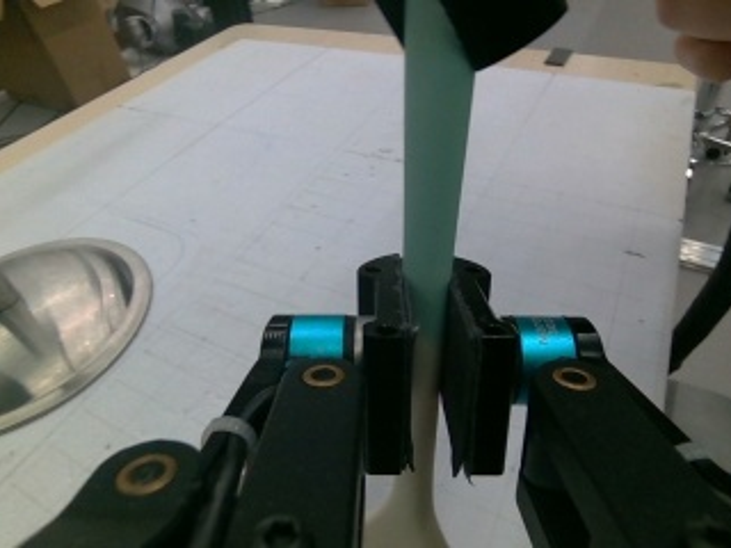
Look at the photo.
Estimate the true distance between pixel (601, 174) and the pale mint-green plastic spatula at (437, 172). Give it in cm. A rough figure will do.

31cm

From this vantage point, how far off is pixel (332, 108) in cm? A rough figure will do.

45cm

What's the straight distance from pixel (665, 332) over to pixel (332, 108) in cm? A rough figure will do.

33cm

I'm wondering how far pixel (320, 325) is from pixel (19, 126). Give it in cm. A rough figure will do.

244cm

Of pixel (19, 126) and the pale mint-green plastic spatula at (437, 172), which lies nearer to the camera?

The pale mint-green plastic spatula at (437, 172)

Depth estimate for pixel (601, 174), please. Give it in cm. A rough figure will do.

35cm

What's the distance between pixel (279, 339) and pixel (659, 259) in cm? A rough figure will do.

27cm

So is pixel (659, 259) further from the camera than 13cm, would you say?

Yes

